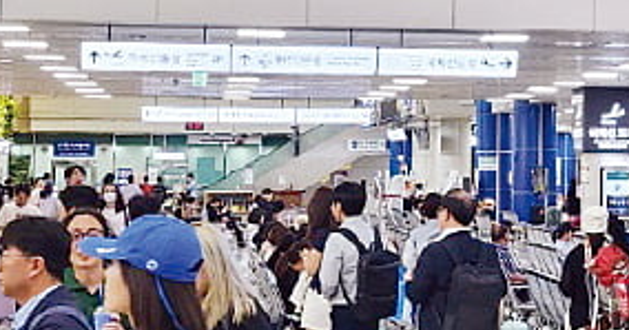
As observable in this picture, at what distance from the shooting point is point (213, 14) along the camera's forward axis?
12569 millimetres

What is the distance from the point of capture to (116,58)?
42.2 ft

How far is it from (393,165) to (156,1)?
38001 millimetres

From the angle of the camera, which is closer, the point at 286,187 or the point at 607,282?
the point at 607,282

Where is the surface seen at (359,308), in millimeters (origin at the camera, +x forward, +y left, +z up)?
(7168, -269, -852)

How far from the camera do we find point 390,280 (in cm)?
719

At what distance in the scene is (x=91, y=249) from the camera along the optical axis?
292cm

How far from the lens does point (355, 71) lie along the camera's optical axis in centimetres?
1316

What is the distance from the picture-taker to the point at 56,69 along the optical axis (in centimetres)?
1901

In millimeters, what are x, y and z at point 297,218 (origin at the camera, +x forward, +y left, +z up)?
(14783, 202, -649)

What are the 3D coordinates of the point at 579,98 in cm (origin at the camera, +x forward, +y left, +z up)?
(2136, -469, 118)

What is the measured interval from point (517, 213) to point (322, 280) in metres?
23.3

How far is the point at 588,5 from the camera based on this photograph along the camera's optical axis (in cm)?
1303

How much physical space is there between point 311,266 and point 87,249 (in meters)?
5.16

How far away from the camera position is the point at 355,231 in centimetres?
749

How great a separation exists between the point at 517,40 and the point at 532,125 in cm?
1575

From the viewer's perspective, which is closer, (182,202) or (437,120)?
(182,202)

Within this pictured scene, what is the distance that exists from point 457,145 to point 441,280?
34191 mm

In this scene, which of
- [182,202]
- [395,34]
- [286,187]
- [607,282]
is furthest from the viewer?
[286,187]

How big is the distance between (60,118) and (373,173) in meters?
13.5

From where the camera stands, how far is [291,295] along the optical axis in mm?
9208

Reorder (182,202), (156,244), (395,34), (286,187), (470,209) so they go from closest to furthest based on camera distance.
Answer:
(156,244), (470,209), (395,34), (182,202), (286,187)

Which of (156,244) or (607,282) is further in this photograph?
(607,282)
